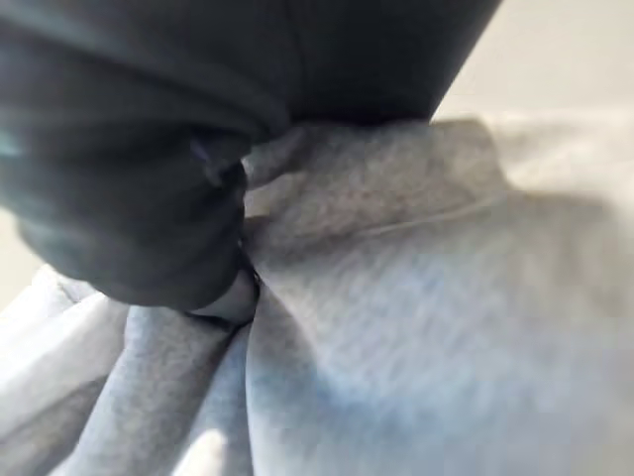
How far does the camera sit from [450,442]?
64mm

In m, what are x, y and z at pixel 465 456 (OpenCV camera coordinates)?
(0.033, 0.041, 0.063)

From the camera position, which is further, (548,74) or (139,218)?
(548,74)

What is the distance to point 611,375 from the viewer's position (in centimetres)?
7.9

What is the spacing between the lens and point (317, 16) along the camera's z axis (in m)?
0.065

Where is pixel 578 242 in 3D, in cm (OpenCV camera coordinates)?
(9.6, -0.4, 10.9)

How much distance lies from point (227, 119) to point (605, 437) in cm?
10.5

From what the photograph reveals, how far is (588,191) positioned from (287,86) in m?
0.125

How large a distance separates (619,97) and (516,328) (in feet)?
0.586

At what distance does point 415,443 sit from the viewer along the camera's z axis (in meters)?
0.076

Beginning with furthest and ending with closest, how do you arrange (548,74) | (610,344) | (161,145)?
(548,74) > (610,344) > (161,145)

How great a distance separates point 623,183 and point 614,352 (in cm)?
7.5

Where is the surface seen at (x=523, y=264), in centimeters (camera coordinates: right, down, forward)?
(7.5, 0.4, 10.7)

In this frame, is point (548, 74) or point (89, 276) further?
point (548, 74)

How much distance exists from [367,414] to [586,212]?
0.361 ft

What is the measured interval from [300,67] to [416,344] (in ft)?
0.273

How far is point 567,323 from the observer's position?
92 mm

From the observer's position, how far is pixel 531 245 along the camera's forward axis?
11.1 centimetres

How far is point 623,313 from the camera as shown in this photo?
0.296 feet

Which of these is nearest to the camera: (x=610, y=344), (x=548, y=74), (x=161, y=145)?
(x=161, y=145)

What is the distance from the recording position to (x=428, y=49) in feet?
0.233

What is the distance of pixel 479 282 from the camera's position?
0.343 ft

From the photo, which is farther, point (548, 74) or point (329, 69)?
point (548, 74)
